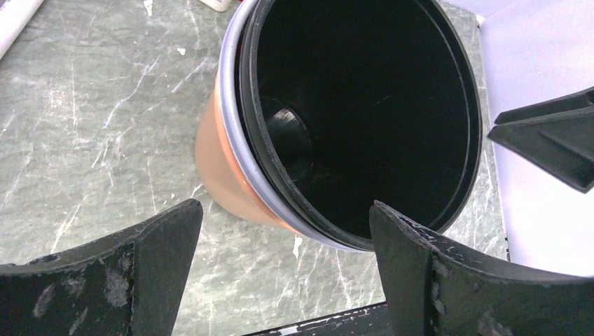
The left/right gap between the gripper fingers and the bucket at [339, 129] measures 7 cm right.
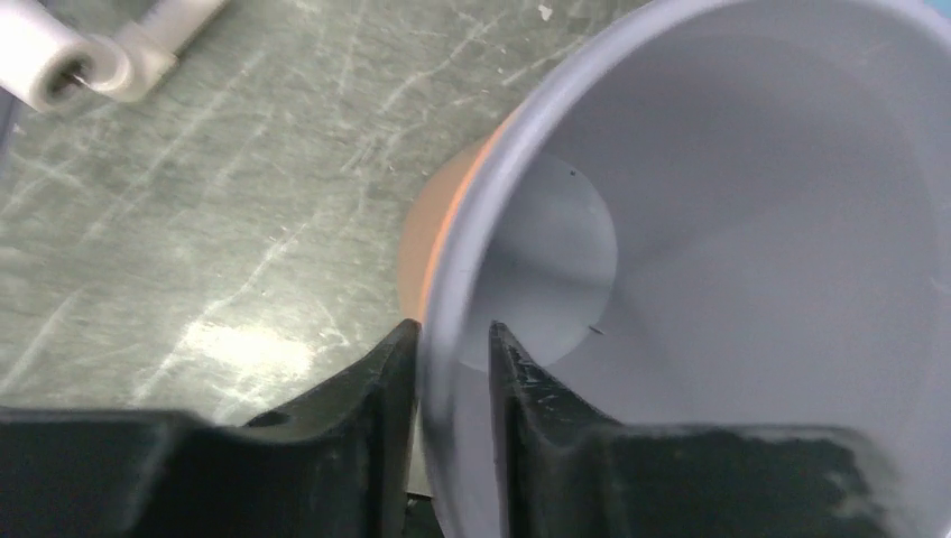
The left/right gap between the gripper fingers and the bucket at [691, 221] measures 14 cm right.
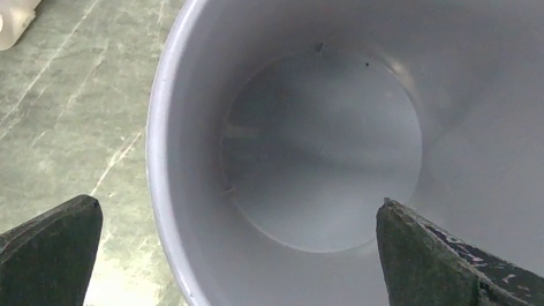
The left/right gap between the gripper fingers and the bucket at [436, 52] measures 15 cm right.
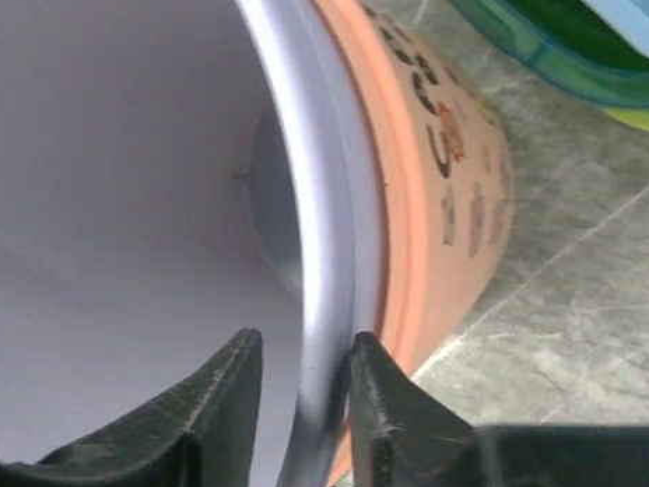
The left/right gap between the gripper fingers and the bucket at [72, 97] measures 11 cm left.
